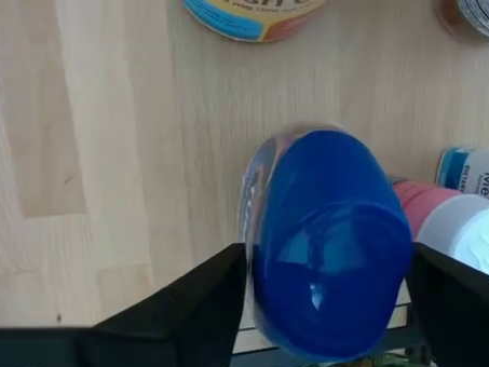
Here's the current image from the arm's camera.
Compared with the left side of the image, does the right side show less or more of the cap located at <479, 230>?
=> more
From the camera's own point of view, is the cap located at <479, 230> toward its right or left?
=> right
